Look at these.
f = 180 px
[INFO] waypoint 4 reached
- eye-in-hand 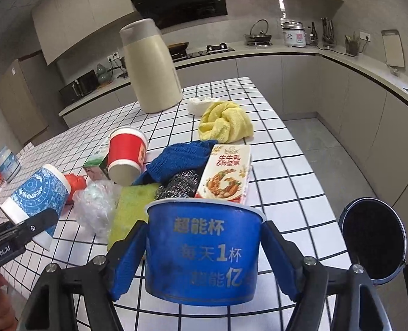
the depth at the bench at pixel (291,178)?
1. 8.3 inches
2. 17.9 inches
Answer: 1
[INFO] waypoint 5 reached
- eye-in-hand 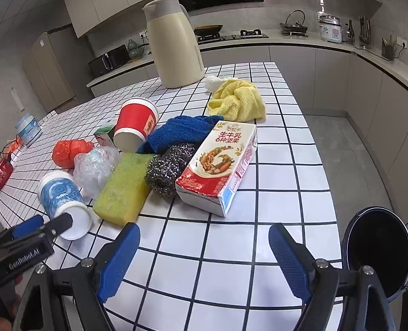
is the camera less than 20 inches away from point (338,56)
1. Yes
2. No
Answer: 2
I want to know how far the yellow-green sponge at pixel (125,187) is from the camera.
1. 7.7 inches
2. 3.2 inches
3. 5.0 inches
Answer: 1
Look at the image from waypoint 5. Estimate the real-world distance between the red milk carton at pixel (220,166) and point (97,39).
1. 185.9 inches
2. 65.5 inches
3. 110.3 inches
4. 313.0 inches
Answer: 3
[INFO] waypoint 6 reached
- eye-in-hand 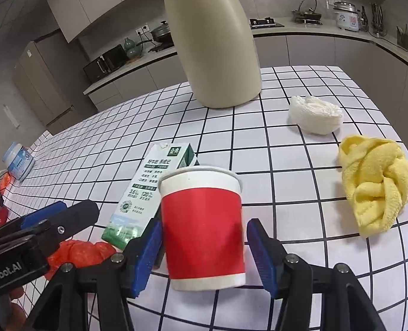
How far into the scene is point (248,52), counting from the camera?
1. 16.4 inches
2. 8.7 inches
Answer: 2
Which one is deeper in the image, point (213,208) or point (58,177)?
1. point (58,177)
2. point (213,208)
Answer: 1
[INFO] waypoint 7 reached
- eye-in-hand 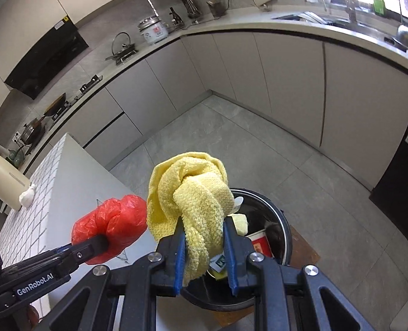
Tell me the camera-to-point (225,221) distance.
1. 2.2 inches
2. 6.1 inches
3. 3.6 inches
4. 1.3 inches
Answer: 3
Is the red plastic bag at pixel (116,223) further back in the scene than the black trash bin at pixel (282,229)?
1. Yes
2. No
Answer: 2
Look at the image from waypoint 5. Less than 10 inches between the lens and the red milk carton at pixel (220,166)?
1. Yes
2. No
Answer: 1
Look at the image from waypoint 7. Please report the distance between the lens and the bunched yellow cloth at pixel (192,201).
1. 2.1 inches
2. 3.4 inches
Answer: 2
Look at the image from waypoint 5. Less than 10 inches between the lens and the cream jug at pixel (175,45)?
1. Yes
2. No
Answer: 2
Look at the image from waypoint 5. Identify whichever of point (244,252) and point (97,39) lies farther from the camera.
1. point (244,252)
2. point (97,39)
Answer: 2
